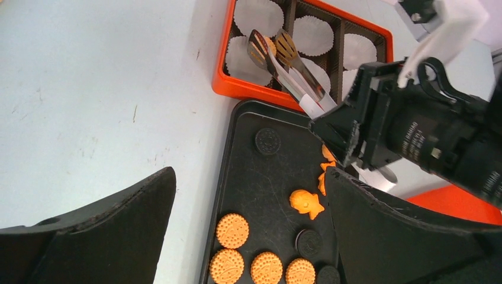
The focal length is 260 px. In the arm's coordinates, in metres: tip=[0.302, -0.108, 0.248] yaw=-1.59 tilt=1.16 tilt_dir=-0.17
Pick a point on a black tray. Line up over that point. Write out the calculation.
Black tray: pixel (260, 178)
Spot straight below the gripper: (195, 194)
Offset right in the picture ≈ 0.100 m
Offset up in the picture ≈ 0.026 m
Picture right, in the arm's axes = (cos(yaw), sin(yaw)) = (cos(-1.59), sin(-1.59)) = (-0.019, -1.000)
Picture up, in the arm's axes = (-sin(yaw), cos(yaw)) = (1.000, -0.019)
Move = offset right * picture right + offset up * picture up = 0.100 * (-0.019, -1.000) + 0.026 * (1.000, -0.019) = (0.024, -0.100) m
Goal = tip + move = (0.302, -0.108) + (0.024, -0.100) = (0.326, -0.208) m
Length of the move = sqrt(0.024^2 + (-0.100)^2) = 0.103 m
Already lined up (within 0.02 m)? 0.103 >= 0.02, so no
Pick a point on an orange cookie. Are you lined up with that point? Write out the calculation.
Orange cookie: pixel (227, 261)
Spot straight below the gripper: (195, 194)
Offset right in the picture ≈ 0.047 m
Offset up in the picture ≈ -0.091 m
Picture right, in the arm's axes = (cos(yaw), sin(yaw)) = (cos(-1.59), sin(-1.59)) = (-0.019, -1.000)
Picture up, in the arm's axes = (-sin(yaw), cos(yaw)) = (1.000, -0.019)
Move = offset right * picture right + offset up * picture up = 0.047 * (-0.019, -1.000) + (-0.091) * (1.000, -0.019) = (-0.092, -0.045) m
Goal = tip + move = (0.302, -0.108) + (-0.092, -0.045) = (0.210, -0.153) m
Length of the move = sqrt((-0.092)^2 + (-0.045)^2) = 0.102 m
Lined up (within 0.02 m)? 0.102 >= 0.02, so no
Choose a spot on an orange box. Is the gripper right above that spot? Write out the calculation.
Orange box: pixel (231, 87)
Spot straight below the gripper: (195, 194)
Offset right in the picture ≈ 0.038 m
Offset up in the picture ≈ 0.156 m
Picture right, in the arm's axes = (cos(yaw), sin(yaw)) = (cos(-1.59), sin(-1.59)) = (-0.019, -1.000)
Picture up, in the arm's axes = (-sin(yaw), cos(yaw)) = (1.000, -0.019)
Move = offset right * picture right + offset up * picture up = 0.038 * (-0.019, -1.000) + 0.156 * (1.000, -0.019) = (0.155, -0.041) m
Goal = tip + move = (0.302, -0.108) + (0.155, -0.041) = (0.457, -0.149) m
Length of the move = sqrt(0.155^2 + (-0.041)^2) = 0.160 m
Lined up (within 0.02 m)? 0.160 >= 0.02, so no
